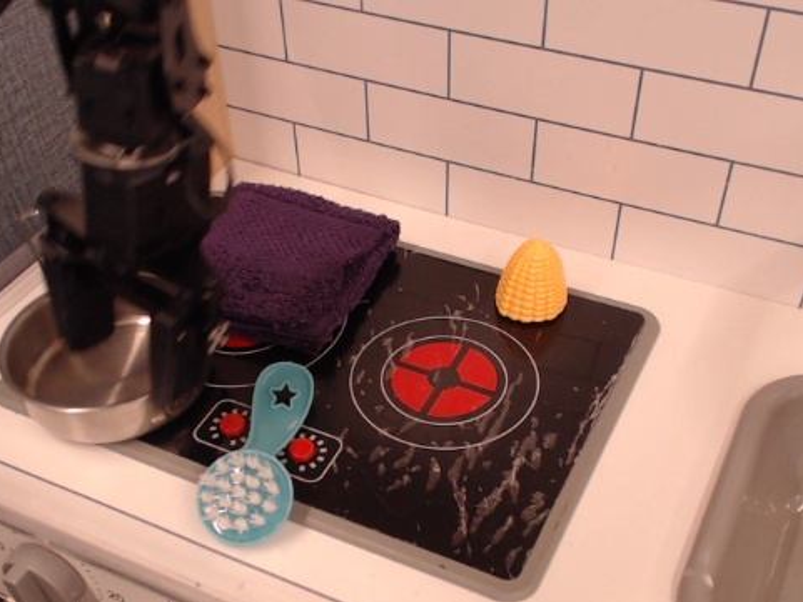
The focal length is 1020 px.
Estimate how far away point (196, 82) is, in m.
0.390
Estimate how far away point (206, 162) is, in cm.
41.4
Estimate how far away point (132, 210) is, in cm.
39.2
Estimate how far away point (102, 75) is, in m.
0.365
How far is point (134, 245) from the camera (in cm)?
40.2
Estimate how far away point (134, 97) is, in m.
0.367
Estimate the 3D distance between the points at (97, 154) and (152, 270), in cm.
5.0
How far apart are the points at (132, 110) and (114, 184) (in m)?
0.031
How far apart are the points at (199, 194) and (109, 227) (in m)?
0.040
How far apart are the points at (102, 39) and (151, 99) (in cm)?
2.9
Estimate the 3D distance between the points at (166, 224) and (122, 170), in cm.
3.7
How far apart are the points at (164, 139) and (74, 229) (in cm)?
6.0
